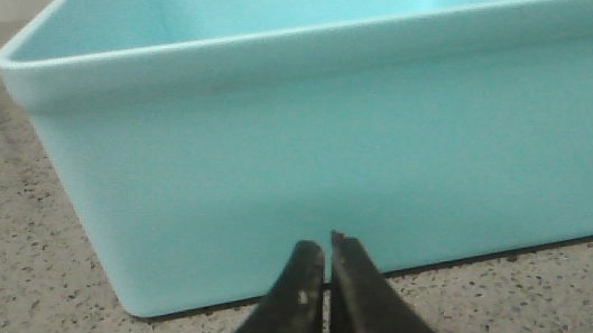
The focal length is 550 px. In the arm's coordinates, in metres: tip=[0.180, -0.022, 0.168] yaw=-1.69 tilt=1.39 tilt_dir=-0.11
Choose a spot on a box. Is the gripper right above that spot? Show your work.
Box: at (433, 81)
Where the gripper would land: below the image
Error right in the image ≈ 0.035 m
Error up in the image ≈ 0.072 m
Image right, in the arm's axes = (cos(yaw), sin(yaw)) = (cos(-1.69), sin(-1.69)) = (-0.119, -0.993)
Image up, in the arm's axes = (-sin(yaw), cos(yaw)) = (0.993, -0.119)
Move = error right × image right + error up × image up = 0.035 × (-0.119, -0.993) + 0.072 × (0.993, -0.119) = (0.067, -0.043) m
Target = tip + move = (0.180, -0.022) + (0.067, -0.043) = (0.247, -0.065) m
Distance to move = √(0.067² + (-0.043)²) = 0.080 m
Lined up (within 0.02 m)? 0.080 ≥ 0.02, so no
